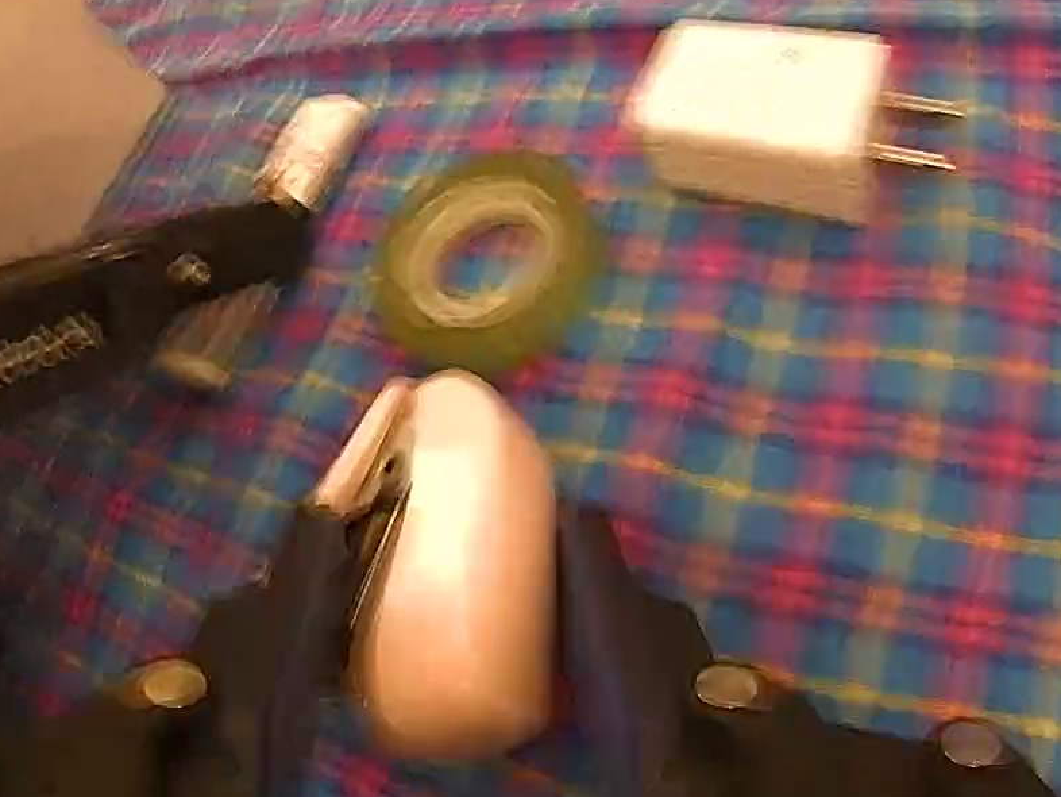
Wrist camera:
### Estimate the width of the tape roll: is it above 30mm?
yes

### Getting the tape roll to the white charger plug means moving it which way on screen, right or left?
right

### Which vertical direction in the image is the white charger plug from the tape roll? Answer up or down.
up

